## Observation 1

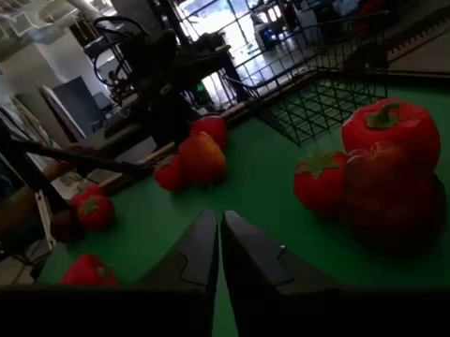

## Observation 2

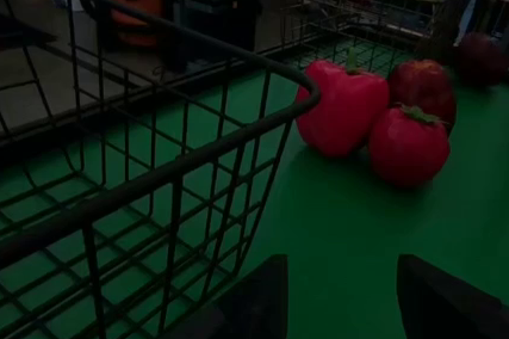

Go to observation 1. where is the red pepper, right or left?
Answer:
left
